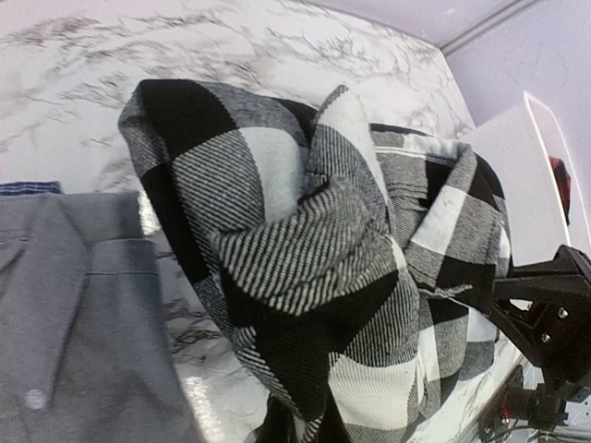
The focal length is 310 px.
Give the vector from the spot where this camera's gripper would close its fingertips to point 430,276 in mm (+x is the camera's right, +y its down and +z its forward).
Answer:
(66, -28, 57)

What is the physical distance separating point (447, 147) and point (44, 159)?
0.301m

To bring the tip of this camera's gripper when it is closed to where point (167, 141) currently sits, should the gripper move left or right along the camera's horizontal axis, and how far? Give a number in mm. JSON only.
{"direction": "left", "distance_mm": 35}

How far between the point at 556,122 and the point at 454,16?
0.305 m

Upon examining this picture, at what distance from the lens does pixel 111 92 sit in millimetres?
229

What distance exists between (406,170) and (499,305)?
0.105m

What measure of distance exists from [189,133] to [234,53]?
29.0cm

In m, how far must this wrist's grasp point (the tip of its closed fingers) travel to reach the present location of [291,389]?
0.034

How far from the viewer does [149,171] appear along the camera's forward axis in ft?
0.252

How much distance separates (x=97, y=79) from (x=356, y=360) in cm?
30.2

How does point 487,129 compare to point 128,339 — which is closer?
point 128,339

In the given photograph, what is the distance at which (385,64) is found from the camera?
17.55 inches

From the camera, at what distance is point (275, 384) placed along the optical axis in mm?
64

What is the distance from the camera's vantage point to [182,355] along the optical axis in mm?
222

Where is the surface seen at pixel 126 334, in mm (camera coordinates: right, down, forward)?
(-113, 69, 171)

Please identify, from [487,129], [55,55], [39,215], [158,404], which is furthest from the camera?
[487,129]

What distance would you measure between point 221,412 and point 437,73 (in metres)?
0.665

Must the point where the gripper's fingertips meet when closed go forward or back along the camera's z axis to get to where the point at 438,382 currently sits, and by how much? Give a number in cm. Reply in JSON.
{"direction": "forward", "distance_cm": 6.3}

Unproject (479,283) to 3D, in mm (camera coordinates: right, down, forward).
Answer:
(105, 33, 162)

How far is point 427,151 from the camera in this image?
0.172 metres

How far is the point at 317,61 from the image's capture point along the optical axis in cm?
36.6

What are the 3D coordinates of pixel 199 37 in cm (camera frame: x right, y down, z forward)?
(-11.2, -20.8, 28.5)

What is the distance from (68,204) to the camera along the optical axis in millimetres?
160

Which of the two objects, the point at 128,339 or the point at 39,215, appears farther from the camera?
the point at 128,339

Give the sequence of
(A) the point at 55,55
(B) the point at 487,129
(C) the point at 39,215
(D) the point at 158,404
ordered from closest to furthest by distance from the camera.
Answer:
(C) the point at 39,215 → (D) the point at 158,404 → (A) the point at 55,55 → (B) the point at 487,129

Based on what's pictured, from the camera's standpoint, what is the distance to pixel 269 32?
33.6 cm

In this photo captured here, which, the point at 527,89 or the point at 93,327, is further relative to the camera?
the point at 527,89
